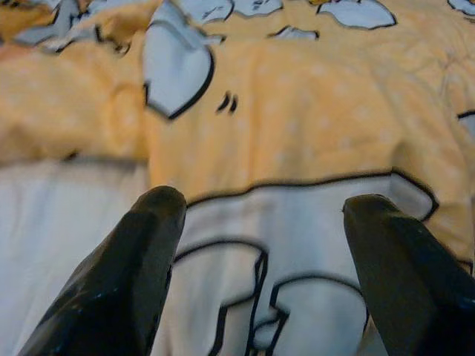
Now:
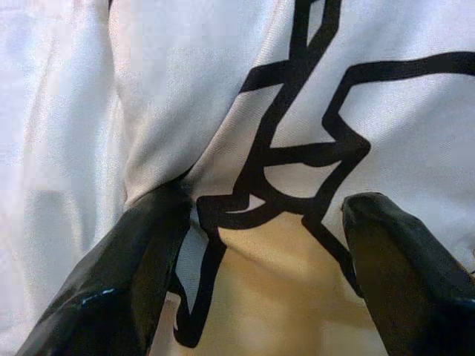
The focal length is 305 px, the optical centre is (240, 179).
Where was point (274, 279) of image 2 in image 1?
out of view
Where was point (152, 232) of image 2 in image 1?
on the gripper
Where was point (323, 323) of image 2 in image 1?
out of view
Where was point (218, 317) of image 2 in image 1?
out of view
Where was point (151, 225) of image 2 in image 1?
on the gripper
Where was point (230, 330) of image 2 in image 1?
out of view
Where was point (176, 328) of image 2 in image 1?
out of view
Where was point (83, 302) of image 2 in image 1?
on the gripper
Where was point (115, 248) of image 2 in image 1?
on the gripper
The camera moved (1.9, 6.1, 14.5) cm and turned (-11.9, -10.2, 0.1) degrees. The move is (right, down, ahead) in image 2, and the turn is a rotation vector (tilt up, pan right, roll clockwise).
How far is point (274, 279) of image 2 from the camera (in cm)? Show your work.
In image 1: out of view, so can't triangulate
Estimated depth: about 11.1 cm
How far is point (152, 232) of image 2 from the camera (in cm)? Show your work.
In image 1: it moves with the camera, so can't triangulate
Estimated depth: about 7.3 cm
